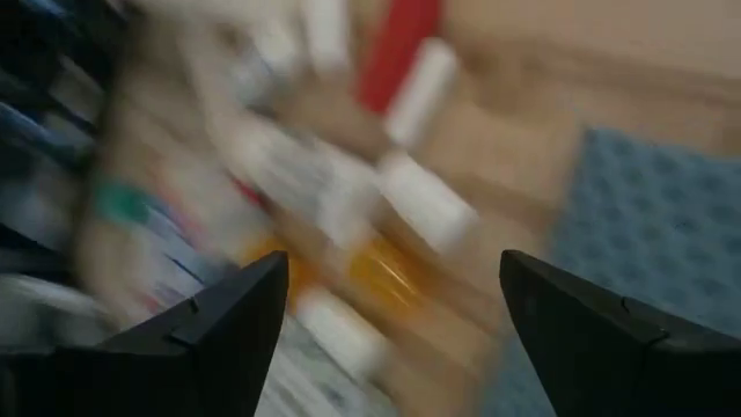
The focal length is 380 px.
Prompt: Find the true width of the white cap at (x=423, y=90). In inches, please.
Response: 1.3 inches

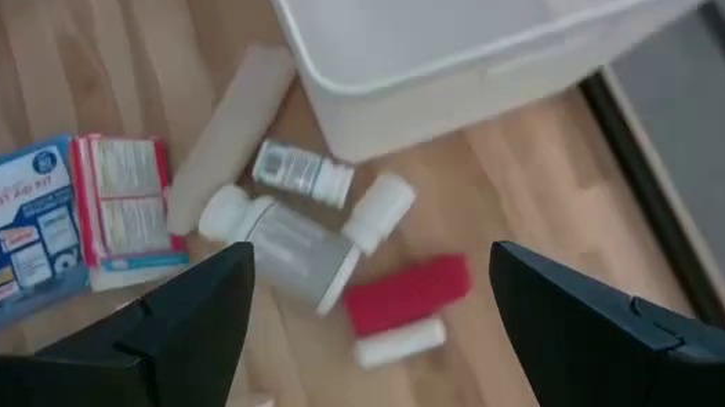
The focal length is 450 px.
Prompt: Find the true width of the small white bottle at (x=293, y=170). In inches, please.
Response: 1.4 inches

